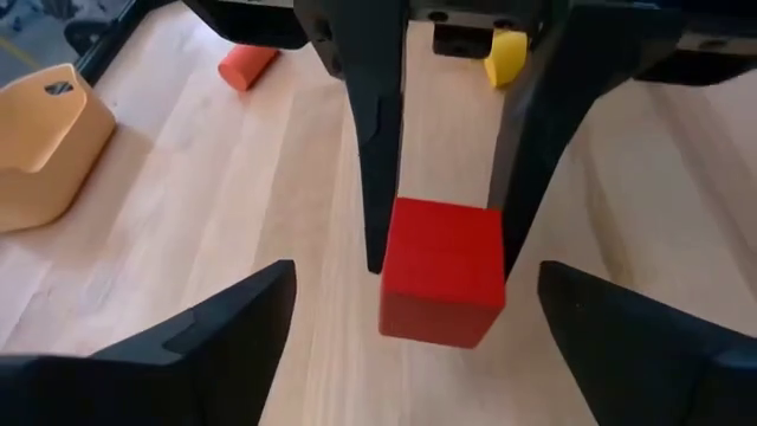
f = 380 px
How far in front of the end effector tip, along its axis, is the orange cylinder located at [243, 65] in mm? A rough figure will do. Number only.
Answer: 258
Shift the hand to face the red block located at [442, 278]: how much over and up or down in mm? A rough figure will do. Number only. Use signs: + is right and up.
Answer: 5, 9
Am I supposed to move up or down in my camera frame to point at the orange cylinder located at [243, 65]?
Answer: up
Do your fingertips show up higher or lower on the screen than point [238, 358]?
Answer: higher
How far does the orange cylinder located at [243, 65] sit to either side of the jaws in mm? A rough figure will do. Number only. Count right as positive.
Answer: -131
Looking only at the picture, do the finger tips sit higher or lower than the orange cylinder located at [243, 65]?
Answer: lower
